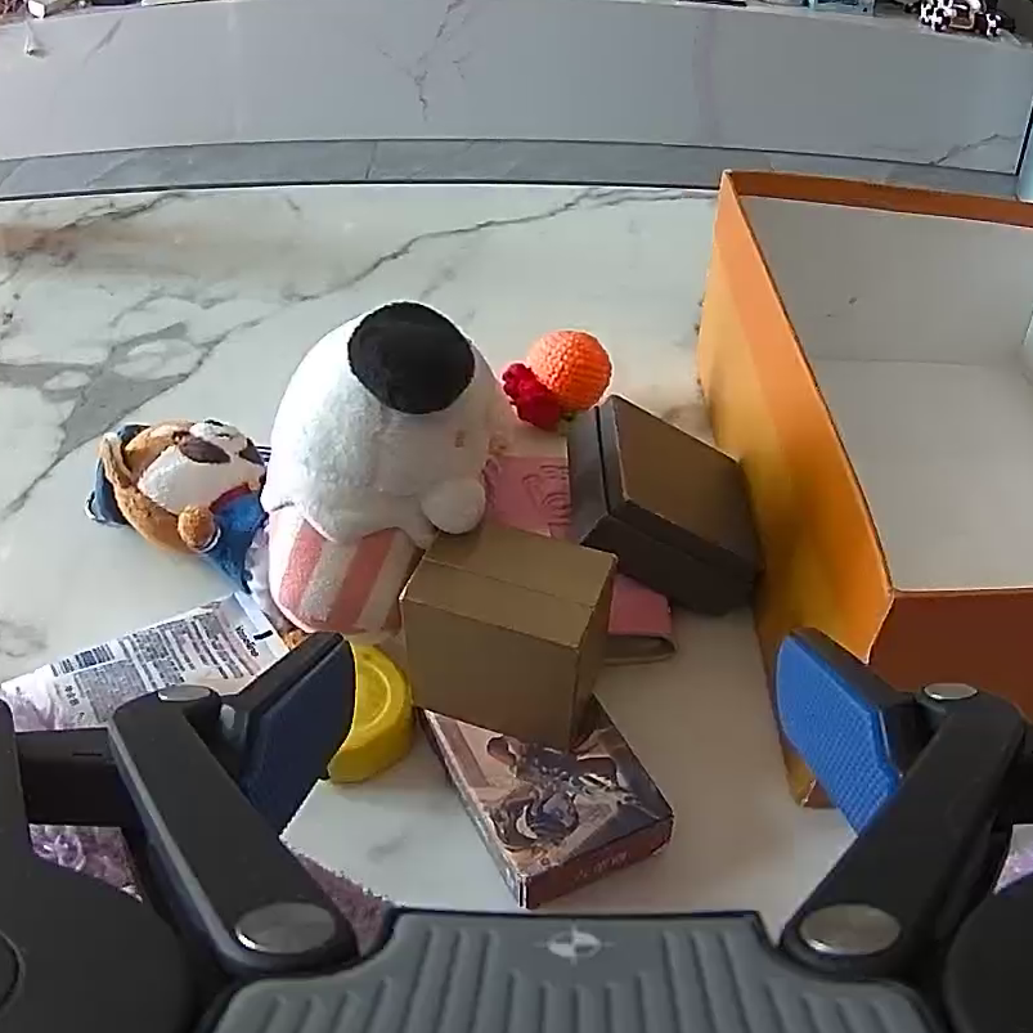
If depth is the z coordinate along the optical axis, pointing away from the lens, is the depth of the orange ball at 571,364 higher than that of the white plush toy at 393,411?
yes
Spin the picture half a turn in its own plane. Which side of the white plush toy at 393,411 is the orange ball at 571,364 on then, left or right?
left
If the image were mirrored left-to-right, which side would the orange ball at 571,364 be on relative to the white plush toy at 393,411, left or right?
left
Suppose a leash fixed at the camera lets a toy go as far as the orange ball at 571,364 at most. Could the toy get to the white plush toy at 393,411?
yes
